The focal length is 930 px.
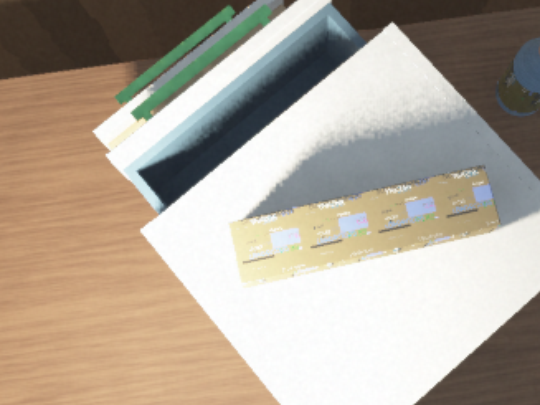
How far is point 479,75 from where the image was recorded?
117.6 cm

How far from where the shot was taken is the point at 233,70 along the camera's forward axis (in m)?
0.758

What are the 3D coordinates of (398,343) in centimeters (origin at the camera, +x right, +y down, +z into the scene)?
(9.6, 10.4, 70.4)

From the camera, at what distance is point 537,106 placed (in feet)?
3.694

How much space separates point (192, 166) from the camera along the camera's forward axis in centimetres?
87.3

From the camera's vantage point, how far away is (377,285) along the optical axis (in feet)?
2.334

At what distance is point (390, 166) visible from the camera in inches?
28.56

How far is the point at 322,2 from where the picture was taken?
775mm

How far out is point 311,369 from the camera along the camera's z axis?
2.310 feet

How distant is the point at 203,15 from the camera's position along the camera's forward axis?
175.1 cm
